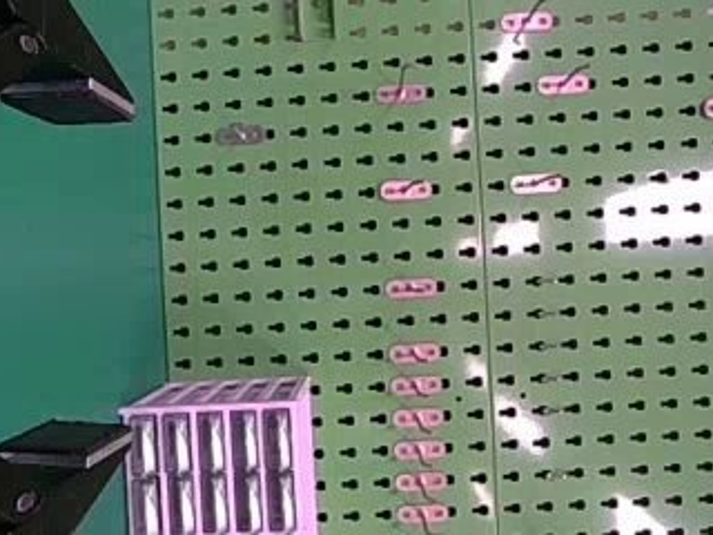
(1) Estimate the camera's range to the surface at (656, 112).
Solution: Around 76.3cm.
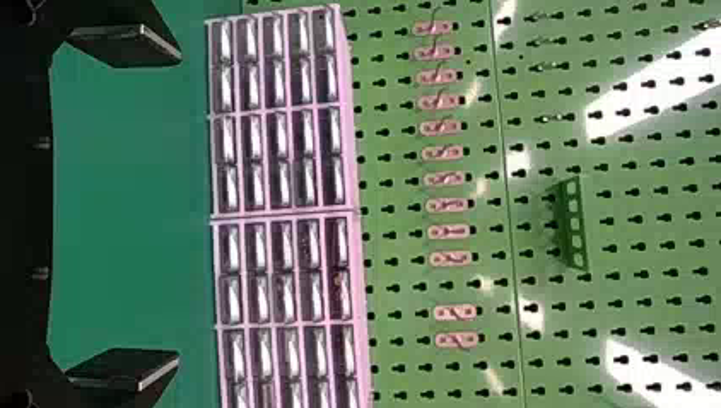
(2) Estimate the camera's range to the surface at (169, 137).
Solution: Around 49.4cm.
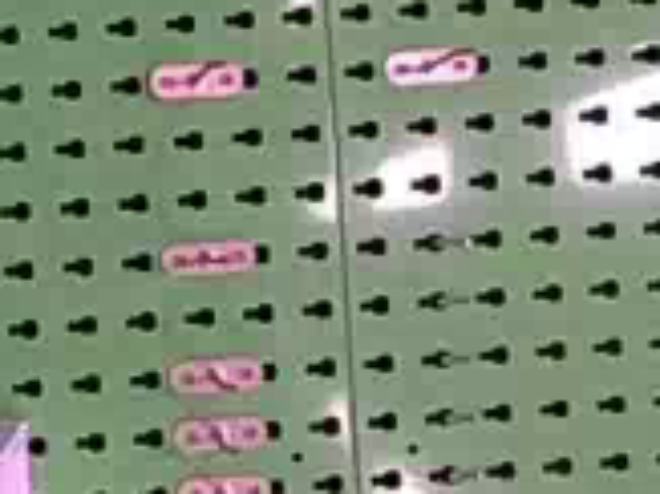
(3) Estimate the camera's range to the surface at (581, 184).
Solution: Around 80.3cm.
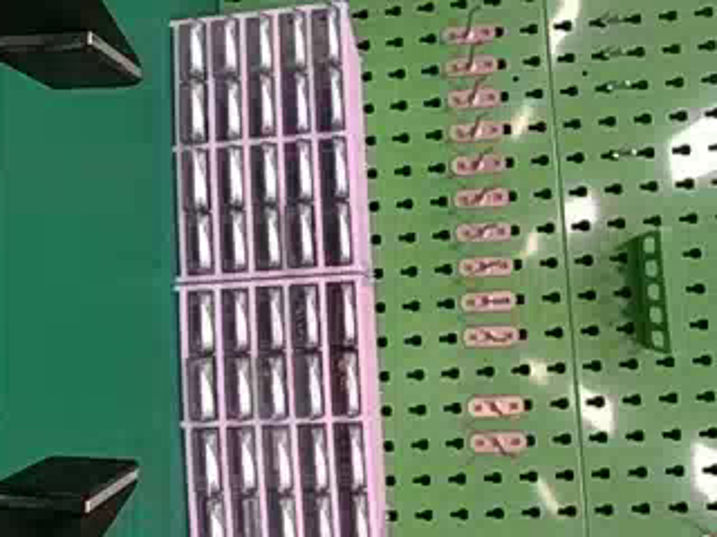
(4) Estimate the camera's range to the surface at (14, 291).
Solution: Around 36.9cm.
